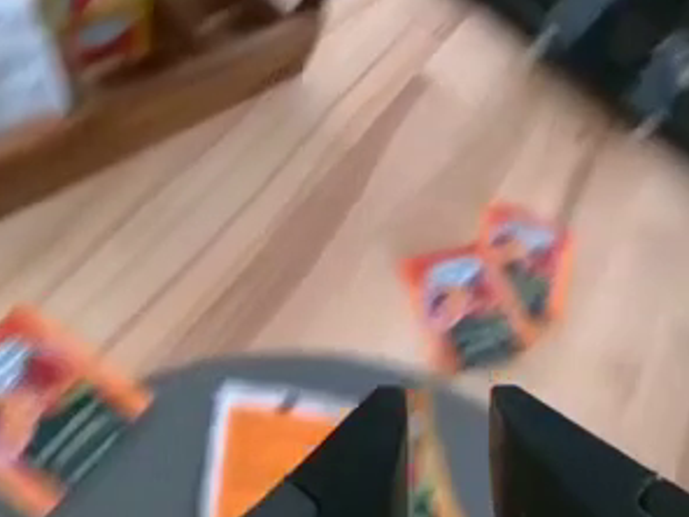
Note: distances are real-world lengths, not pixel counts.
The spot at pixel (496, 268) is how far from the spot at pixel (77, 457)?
260mm
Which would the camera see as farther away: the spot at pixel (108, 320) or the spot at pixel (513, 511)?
The spot at pixel (108, 320)
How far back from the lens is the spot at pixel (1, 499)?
301mm
